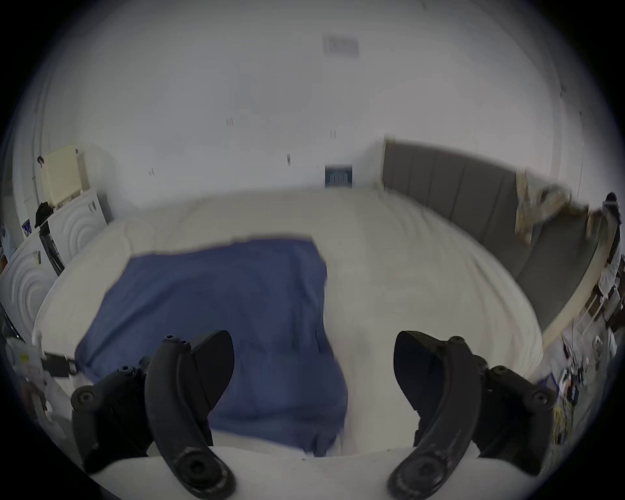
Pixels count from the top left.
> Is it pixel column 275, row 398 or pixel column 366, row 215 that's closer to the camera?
pixel column 275, row 398
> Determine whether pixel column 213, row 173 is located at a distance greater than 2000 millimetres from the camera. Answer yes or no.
no
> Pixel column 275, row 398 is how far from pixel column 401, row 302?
286 millimetres
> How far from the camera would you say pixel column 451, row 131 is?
963 millimetres
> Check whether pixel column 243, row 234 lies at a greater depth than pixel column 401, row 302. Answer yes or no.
yes
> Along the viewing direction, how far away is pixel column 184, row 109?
729 millimetres
